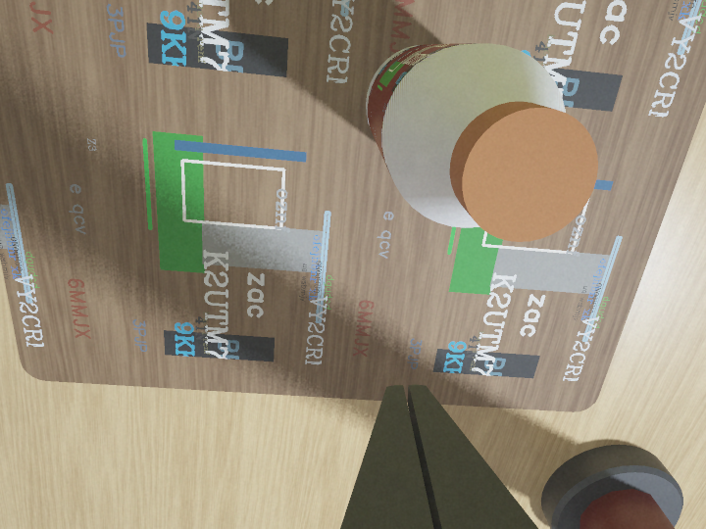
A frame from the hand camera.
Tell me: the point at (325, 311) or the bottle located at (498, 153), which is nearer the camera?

Of the point at (325, 311) and the bottle located at (498, 153), nearest the camera position is the bottle located at (498, 153).

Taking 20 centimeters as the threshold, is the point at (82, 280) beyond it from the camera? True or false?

True.

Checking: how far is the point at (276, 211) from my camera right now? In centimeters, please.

The point at (276, 211) is at a depth of 26.5 centimeters.

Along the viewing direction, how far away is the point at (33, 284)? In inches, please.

The depth of the point at (33, 284) is 10.9 inches.

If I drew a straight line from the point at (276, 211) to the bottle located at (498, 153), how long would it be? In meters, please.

The distance from the point at (276, 211) to the bottle located at (498, 153) is 0.173 meters.

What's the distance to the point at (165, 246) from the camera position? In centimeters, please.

Along the camera's viewing axis, the point at (165, 246) is 27.1 centimeters out.

